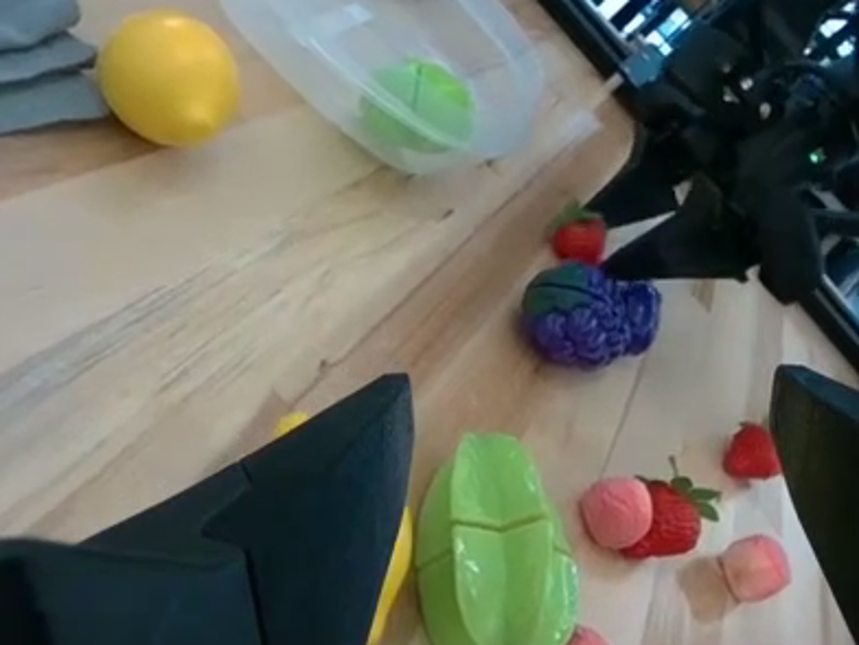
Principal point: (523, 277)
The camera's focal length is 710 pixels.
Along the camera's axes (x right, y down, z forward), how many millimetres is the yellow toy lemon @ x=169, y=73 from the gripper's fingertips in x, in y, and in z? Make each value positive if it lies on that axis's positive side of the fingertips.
(-125, -85, 120)

